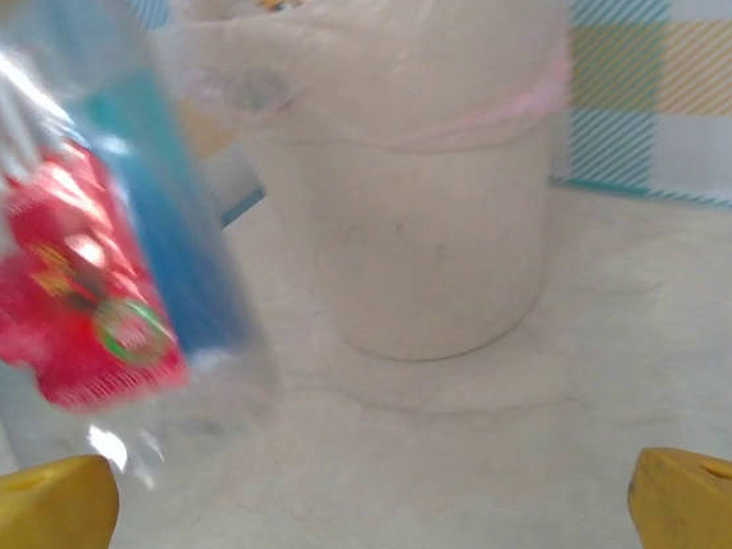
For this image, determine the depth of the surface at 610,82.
53.9 centimeters.
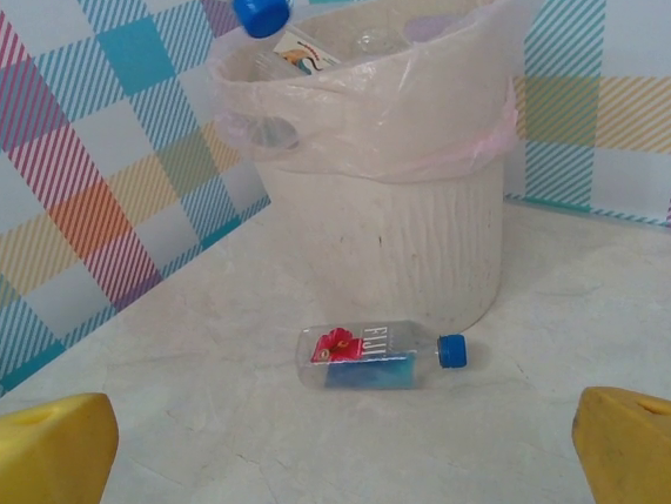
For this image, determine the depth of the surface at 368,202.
36.7 centimeters.
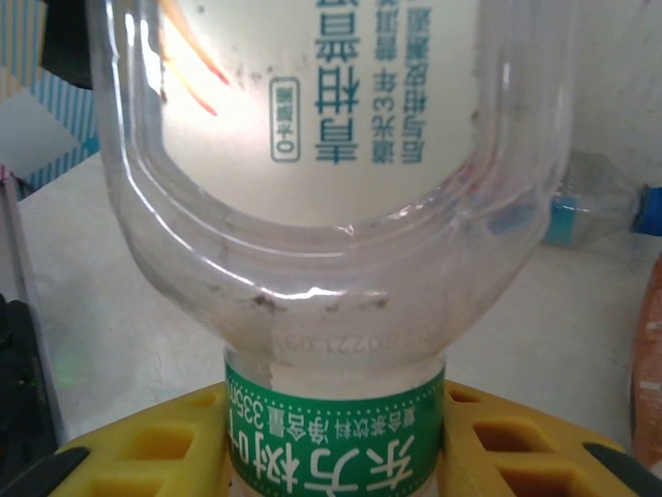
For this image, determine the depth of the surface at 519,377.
25.0 centimeters.
